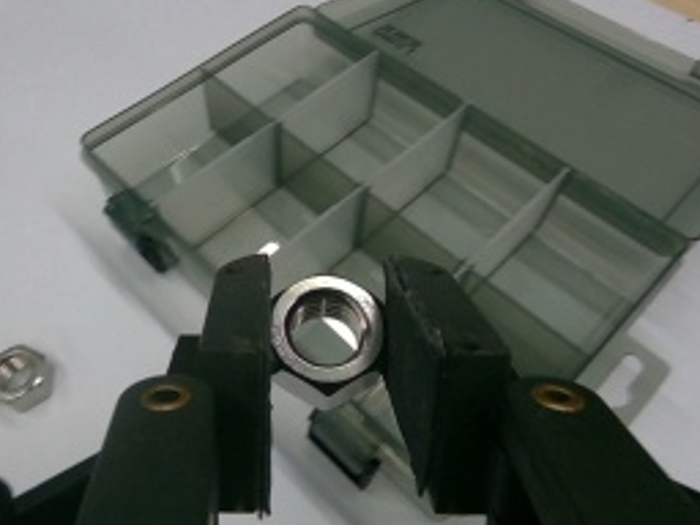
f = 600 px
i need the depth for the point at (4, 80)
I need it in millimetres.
304
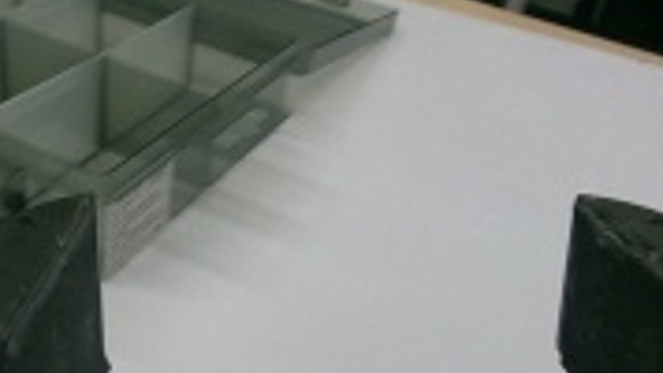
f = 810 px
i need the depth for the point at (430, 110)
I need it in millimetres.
388
